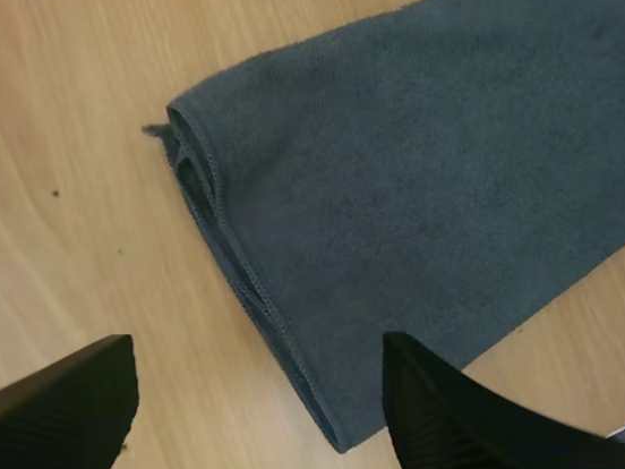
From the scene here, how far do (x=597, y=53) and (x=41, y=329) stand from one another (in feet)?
1.169

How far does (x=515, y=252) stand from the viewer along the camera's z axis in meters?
0.247

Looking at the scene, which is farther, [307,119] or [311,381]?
[307,119]

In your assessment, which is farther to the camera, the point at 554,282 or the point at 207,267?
the point at 554,282

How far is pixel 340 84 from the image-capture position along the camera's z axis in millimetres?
231

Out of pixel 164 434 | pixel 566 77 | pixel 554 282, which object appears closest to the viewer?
pixel 164 434

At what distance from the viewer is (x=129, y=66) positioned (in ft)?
0.717

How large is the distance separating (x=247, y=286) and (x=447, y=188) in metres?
0.121

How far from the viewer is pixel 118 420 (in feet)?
0.357

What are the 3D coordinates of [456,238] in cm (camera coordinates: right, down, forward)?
(7.8, 0.2, 23.9)

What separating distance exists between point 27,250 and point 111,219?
1.50 inches

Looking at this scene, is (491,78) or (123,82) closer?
(123,82)

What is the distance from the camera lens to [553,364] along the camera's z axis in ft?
0.834

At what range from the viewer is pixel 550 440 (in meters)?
0.062

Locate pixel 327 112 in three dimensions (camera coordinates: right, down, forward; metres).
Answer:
(0.008, -0.063, 0.227)

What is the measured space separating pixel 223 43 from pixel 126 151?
0.078m

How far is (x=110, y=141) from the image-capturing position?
211mm

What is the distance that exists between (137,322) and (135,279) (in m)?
0.020

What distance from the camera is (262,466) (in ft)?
0.674

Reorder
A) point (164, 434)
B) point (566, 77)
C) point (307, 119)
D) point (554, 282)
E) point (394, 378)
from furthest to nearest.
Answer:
point (566, 77), point (554, 282), point (307, 119), point (164, 434), point (394, 378)

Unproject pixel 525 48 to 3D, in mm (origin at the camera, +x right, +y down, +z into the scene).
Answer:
(131, -115, 272)

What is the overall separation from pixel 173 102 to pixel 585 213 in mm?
241

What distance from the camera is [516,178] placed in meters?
0.257
